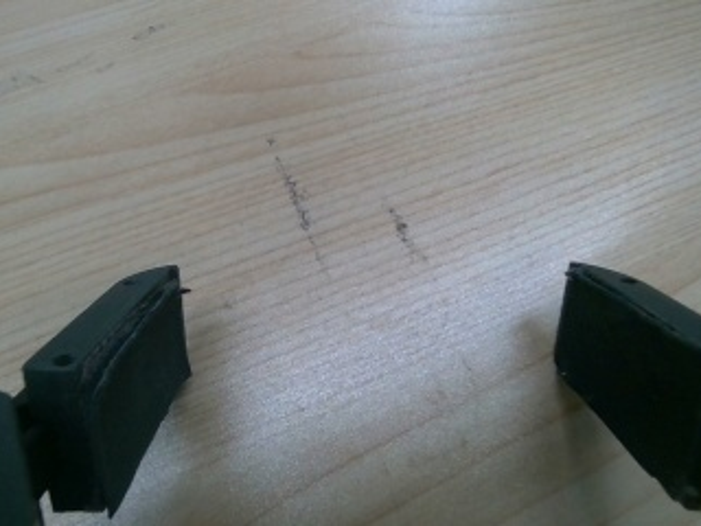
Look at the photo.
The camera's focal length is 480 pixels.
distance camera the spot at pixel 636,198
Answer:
0.121 m
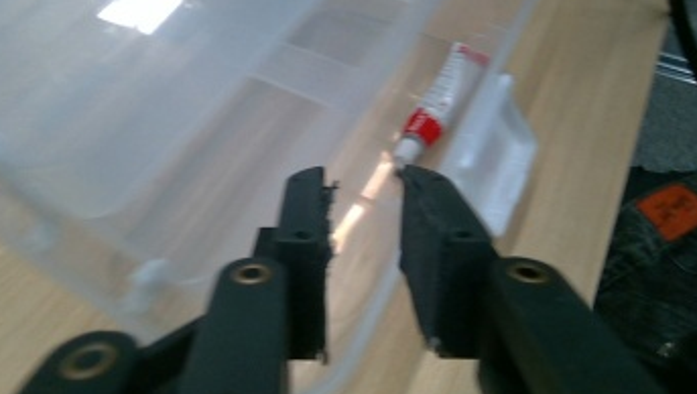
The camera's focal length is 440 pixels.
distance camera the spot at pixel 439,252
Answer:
0.079 m
